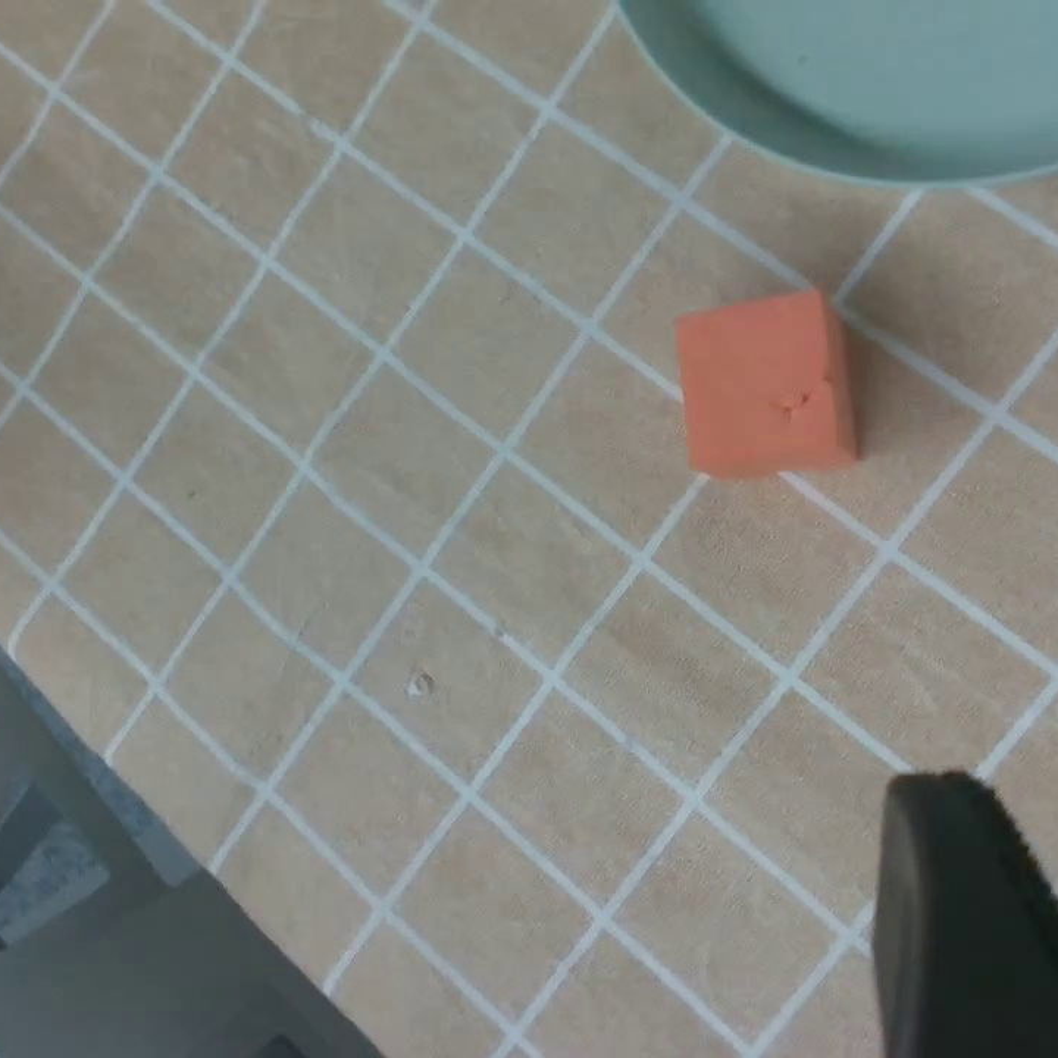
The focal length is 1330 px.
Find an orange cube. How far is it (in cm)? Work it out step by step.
Position in the image: (760, 347)
Opposite edges: (754, 302), (776, 472)
Span in pixels = √((776 − 754)² + (472 − 302)²) = 171 px
True span ≈ 3.9 cm
Distance from the camera = focal length × true span ÷ span in pixels = 1330 × 3.9 ÷ 171 = 30.3 cm
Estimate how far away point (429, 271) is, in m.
0.37
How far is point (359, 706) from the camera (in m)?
0.37
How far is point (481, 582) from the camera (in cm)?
35.8
